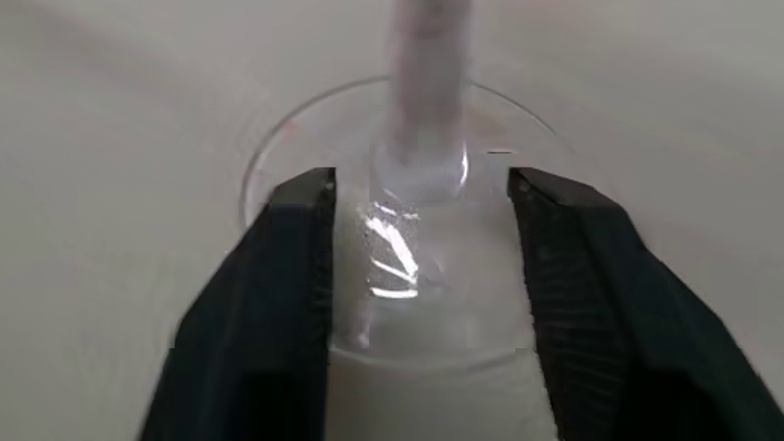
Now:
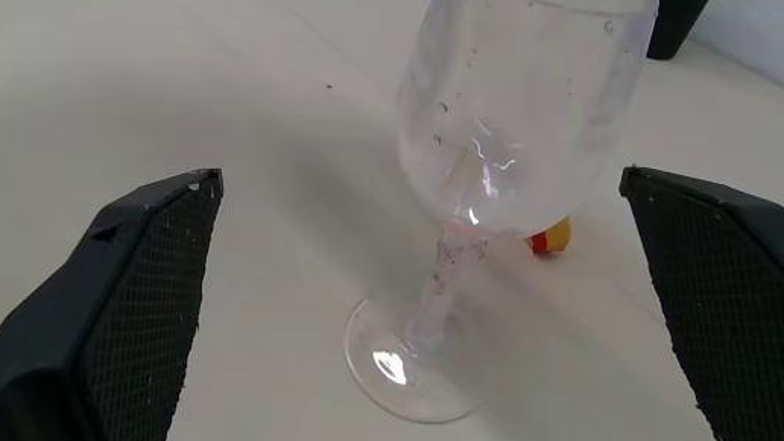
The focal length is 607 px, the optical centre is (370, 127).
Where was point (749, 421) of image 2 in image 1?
on the gripper
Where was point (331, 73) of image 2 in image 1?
out of view
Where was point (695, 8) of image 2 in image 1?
out of view
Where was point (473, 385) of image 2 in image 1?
hidden
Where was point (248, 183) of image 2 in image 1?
[20, 16]
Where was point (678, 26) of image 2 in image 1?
out of view
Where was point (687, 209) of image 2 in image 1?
on the gripper
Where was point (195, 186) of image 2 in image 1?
on the gripper
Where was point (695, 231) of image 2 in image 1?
on the gripper
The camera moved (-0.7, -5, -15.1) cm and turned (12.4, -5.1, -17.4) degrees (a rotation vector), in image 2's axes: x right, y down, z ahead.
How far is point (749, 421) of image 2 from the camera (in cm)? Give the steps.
In image 1: it moves with the camera, so can't triangulate
Estimated depth: about 7.3 cm
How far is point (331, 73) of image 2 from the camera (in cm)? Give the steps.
In image 1: out of view, so can't triangulate
Estimated depth: about 43.7 cm
